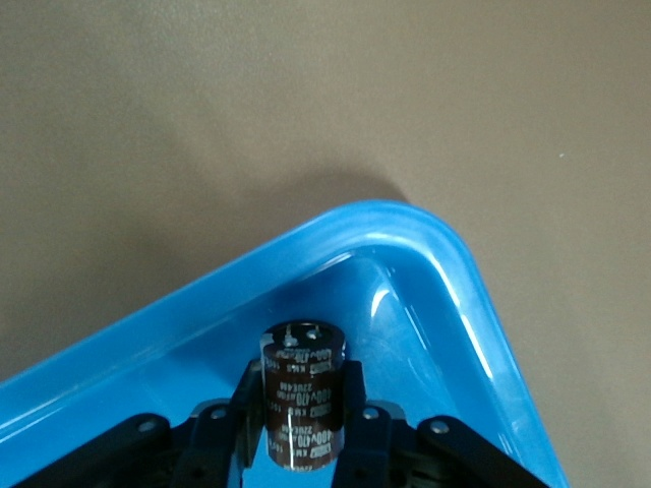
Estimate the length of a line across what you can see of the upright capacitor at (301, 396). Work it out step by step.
Actual span ≈ 2.7 cm
Edge pixels: (264, 396), (342, 396)
Apparent span = 342 - 264 = 78 px
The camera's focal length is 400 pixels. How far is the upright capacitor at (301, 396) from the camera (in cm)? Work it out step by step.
Distance = focal length * actual span / apparent span = 400 * 2.7 / 78 = 13.8 cm
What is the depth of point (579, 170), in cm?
15.4
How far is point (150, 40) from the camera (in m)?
0.13
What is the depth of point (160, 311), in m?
0.12
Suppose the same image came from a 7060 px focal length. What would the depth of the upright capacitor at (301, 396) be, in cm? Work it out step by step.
Distance = focal length * actual span / apparent span = 7060 * 2.7 / 78 = 244.4 cm
